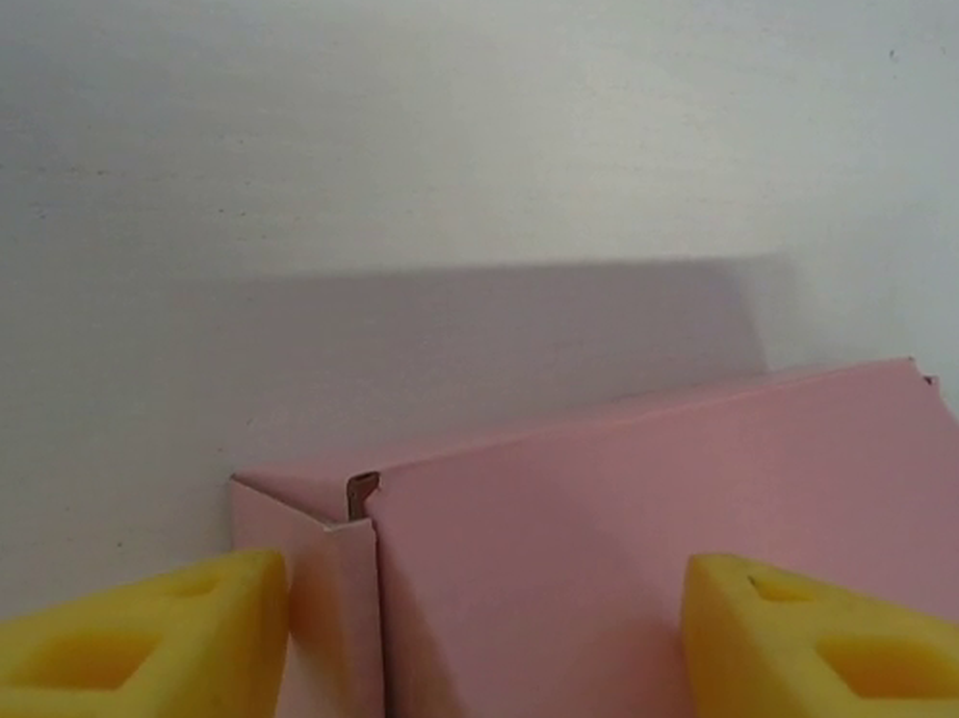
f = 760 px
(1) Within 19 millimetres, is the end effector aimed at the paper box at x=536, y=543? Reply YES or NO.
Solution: YES.
